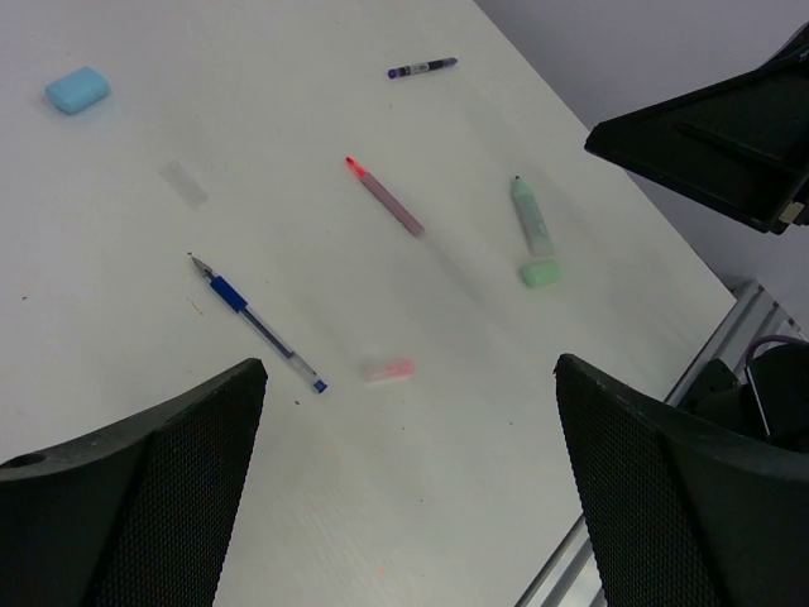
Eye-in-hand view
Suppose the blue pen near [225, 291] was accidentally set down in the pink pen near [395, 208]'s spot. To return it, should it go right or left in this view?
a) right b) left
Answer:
b)
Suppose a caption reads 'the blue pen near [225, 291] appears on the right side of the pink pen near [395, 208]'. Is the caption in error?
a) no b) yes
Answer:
b)
